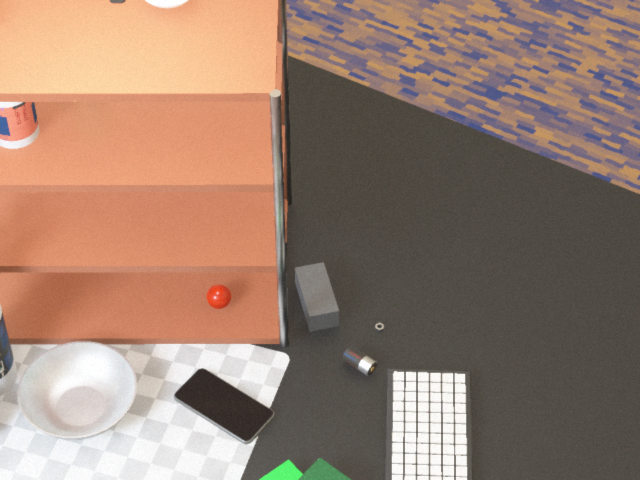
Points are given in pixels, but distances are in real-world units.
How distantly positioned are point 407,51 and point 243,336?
1.60 meters

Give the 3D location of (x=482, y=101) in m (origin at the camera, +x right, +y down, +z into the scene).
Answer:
(0.394, -0.336, 3.832)

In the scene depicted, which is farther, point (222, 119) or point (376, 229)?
point (376, 229)

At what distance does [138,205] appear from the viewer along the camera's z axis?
246.1cm

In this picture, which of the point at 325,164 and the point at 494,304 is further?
the point at 325,164

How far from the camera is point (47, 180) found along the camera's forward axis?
225.2 centimetres

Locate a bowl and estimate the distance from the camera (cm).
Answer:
[77,390], 246.0 cm

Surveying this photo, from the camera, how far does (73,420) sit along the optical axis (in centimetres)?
242.2

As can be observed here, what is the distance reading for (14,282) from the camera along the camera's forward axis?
259.1 cm

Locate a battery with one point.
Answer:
(359,360)

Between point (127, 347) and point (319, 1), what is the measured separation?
1.78 metres

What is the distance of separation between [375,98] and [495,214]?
351 mm

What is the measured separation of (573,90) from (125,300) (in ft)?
5.45

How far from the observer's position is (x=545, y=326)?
2545mm

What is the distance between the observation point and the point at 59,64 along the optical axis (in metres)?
2.15

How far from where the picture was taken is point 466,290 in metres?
2.60

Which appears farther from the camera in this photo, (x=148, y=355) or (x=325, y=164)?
(x=325, y=164)

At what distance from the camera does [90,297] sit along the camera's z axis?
2.57m

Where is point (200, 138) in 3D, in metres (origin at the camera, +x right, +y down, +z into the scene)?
(-0.175, -0.148, 2.306)
